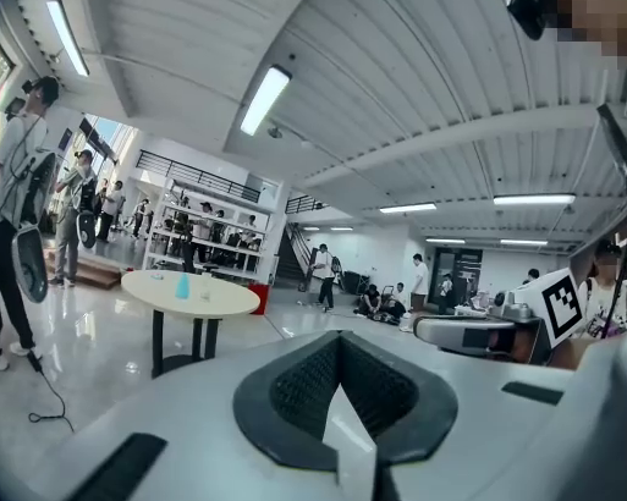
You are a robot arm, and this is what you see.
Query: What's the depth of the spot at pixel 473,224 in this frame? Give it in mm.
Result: 3712 mm
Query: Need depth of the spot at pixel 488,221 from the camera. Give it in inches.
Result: 128.7 in
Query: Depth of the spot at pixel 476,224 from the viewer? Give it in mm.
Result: 3662 mm
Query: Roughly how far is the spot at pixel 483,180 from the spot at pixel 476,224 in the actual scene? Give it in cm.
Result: 227.1 cm
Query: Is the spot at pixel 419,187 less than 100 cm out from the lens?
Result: no
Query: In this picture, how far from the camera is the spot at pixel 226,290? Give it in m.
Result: 1.443 m
